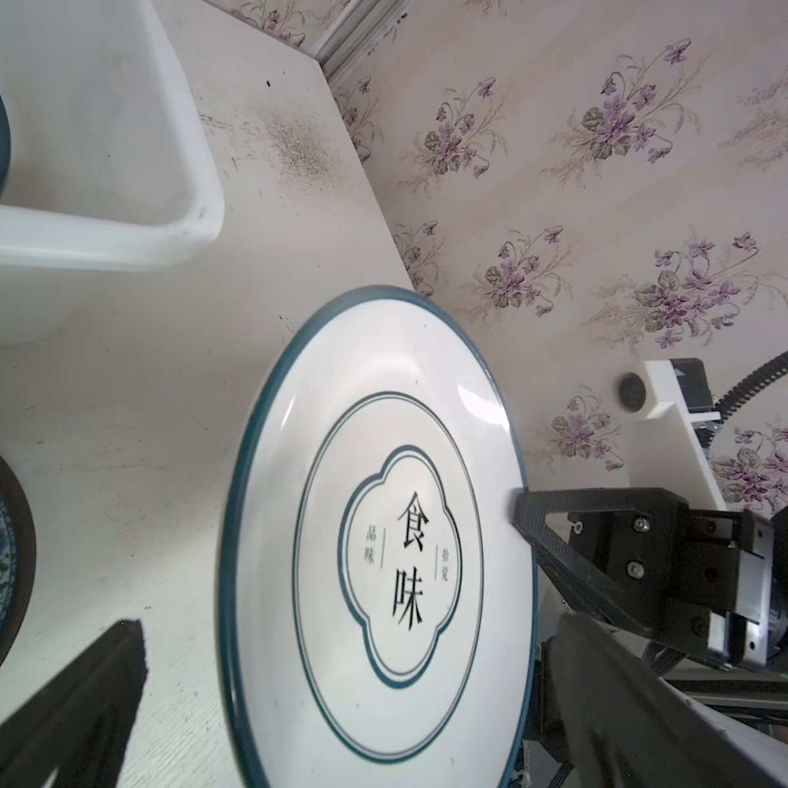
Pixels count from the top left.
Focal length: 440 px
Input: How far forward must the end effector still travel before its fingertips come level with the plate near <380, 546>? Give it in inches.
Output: 2.4
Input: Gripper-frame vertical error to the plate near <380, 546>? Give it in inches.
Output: 1.4 down
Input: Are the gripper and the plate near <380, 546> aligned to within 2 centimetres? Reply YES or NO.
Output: NO
